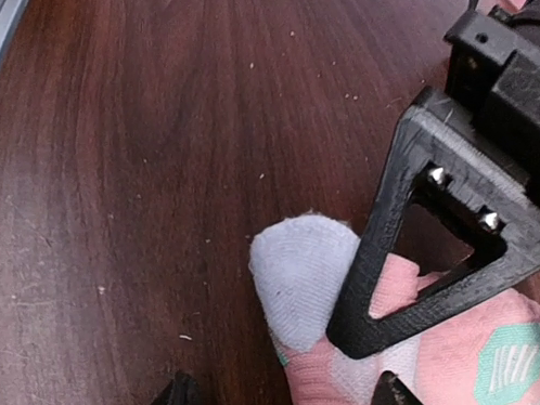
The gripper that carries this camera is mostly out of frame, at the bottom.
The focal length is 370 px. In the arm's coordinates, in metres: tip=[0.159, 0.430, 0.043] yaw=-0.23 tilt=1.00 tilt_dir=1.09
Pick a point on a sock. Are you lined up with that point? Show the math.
Sock: pixel (489, 369)
Where the gripper would land if lowered vertically: (253, 391)
Offset right in the image ~ 0.104 m
Offset up in the image ~ 0.000 m
Image right, in the arm's axes = (cos(yaw), sin(yaw)) = (cos(-0.23), sin(-0.23)) = (0.974, -0.228)
Image up, in the arm's axes = (-sin(yaw), cos(yaw)) = (0.228, 0.974)
Move = offset right * image right + offset up * image up = 0.104 * (0.974, -0.228) + 0.000 * (0.228, 0.974) = (0.101, -0.024) m
Target = tip + move = (0.159, 0.430) + (0.101, -0.024) = (0.260, 0.406) m
Distance to move = sqrt(0.101**2 + (-0.024)**2) = 0.104 m
Lined up (within 0.02 m)? 0.104 >= 0.02, so no
